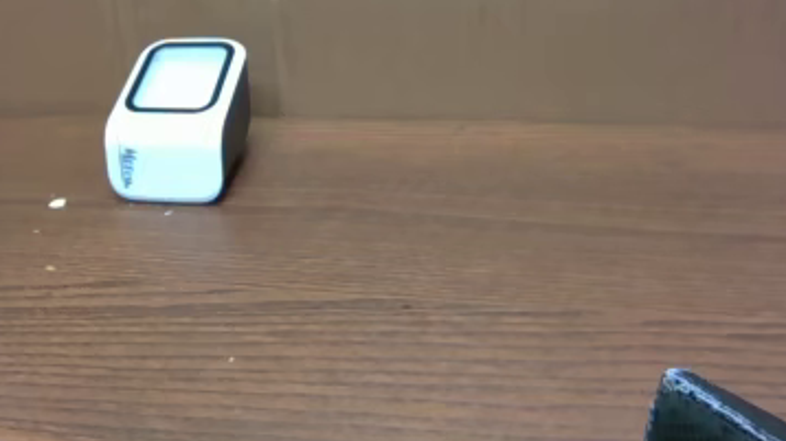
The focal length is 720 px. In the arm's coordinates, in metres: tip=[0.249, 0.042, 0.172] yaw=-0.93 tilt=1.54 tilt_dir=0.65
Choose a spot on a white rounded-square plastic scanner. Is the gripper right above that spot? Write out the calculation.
White rounded-square plastic scanner: at (181, 117)
Going straight down, the gripper lands: below the picture
Offset right in the picture ≈ -0.099 m
Offset up in the picture ≈ 0.404 m
Picture right, in the arm's axes = (cos(yaw), sin(yaw)) = (cos(-0.93), sin(-0.93)) = (0.598, -0.802)
Picture up, in the arm's axes = (-sin(yaw), cos(yaw)) = (0.802, 0.598)
Move = offset right × picture right + offset up × picture up = -0.099 × (0.598, -0.802) + 0.404 × (0.802, 0.598) = (0.265, 0.321) m
Goal = tip + move = (0.249, 0.042) + (0.265, 0.321) = (0.514, 0.363) m
Length of the move = √(0.265² + 0.321²) = 0.416 m
Lined up (within 0.02 m)? 0.416 ≥ 0.02, so no
